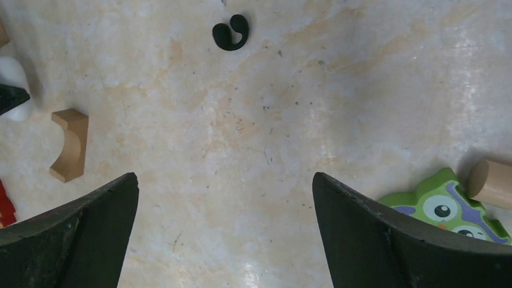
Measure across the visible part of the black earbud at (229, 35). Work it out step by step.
Real size ≈ 2.6 cm
Endpoints: (215, 43), (248, 25)
Size in pixels = √((248 - 215)² + (43 - 25)²) = 38 px
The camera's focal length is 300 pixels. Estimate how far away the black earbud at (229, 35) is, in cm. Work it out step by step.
Distance from the camera = focal length · real size / size in pixels = 300 · 2.6 / 38 = 20.5 cm
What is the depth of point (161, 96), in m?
0.266
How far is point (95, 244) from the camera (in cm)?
9.9
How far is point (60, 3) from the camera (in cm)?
28.7
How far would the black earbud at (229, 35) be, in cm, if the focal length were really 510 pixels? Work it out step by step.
Distance from the camera = focal length · real size / size in pixels = 510 · 2.6 / 38 = 34.9 cm
